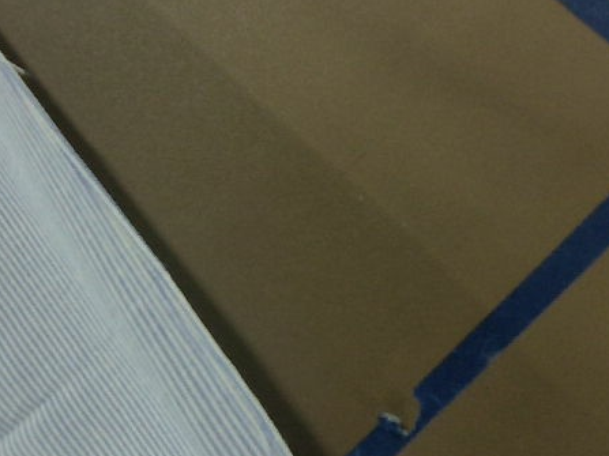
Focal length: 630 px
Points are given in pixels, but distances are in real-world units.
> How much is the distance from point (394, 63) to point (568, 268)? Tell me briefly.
8.1 centimetres or so.
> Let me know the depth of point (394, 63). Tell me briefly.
About 20.1 centimetres from the camera.
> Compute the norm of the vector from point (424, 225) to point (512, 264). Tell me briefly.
~2.8 centimetres
